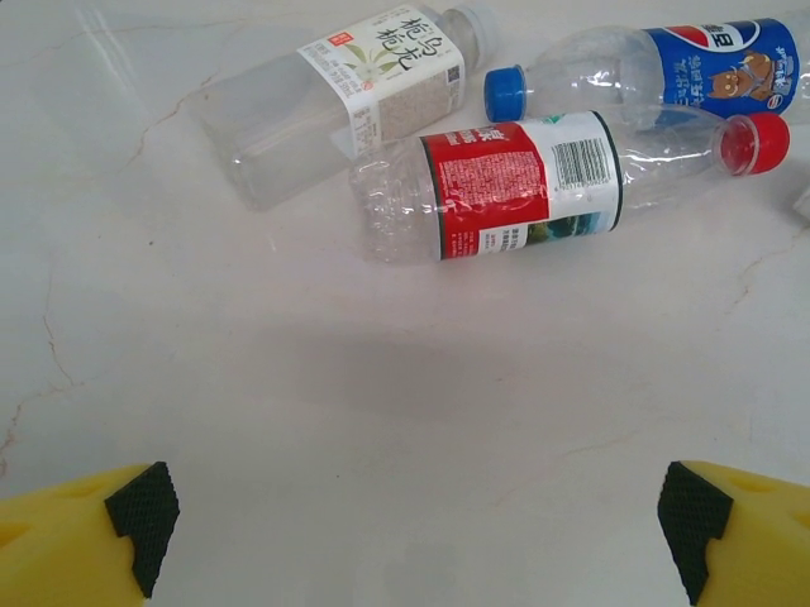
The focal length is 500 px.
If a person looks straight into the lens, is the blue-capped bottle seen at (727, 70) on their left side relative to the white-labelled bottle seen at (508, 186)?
yes

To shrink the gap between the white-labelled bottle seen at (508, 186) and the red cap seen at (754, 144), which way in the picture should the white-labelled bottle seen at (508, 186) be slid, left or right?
right

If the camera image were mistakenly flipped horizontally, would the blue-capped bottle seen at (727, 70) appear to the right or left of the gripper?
left

